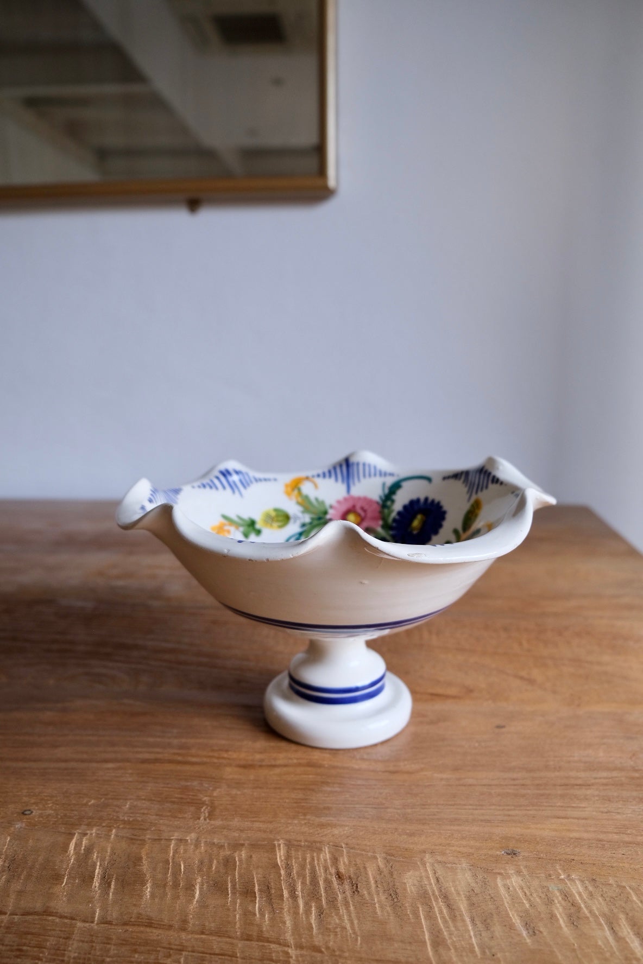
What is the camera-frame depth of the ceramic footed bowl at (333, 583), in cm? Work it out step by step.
Edges: (121, 501), (554, 501)
Real size across the view ≈ 30.1 cm
Size in the image = 554 - 121 = 433 px
Focal length ≈ 730 px
Distance from the camera = focal length × real size / size in the image = 730 × 30.1 / 433 = 50.7 cm
